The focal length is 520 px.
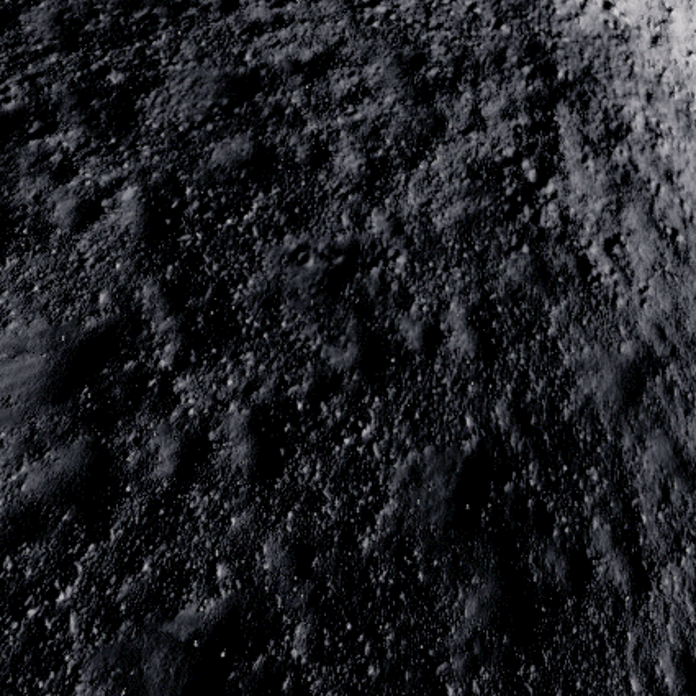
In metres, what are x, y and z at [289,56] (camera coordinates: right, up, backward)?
(-1.21, 6.09, -10.48)

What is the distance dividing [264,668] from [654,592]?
5.84 meters

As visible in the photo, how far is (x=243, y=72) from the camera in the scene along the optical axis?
997 cm

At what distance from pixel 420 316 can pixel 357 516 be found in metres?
3.42

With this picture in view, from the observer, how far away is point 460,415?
848 centimetres

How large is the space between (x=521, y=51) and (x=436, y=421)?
35.4 ft

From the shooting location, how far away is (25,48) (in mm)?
8882

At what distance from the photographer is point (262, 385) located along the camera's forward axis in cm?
788

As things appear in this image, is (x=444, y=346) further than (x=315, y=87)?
No

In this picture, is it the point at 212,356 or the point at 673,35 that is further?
the point at 673,35

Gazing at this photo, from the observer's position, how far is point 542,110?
12.4 m

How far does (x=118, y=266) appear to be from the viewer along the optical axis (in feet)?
26.3

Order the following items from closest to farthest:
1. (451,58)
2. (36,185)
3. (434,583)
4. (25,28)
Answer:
(434,583) → (36,185) → (25,28) → (451,58)

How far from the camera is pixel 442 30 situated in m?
12.4

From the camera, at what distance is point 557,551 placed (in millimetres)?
7990

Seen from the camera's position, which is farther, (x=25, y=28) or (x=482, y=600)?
(x=25, y=28)

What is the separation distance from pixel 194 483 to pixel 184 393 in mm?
1240

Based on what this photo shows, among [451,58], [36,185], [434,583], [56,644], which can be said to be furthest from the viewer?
[451,58]

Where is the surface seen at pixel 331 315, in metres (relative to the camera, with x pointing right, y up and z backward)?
(-0.25, 0.57, -8.58)

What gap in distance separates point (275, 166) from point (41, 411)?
545 cm

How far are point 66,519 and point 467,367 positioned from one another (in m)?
6.10

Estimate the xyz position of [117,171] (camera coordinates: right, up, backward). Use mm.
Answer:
(-3776, 2935, -8550)

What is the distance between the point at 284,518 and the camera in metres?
7.28
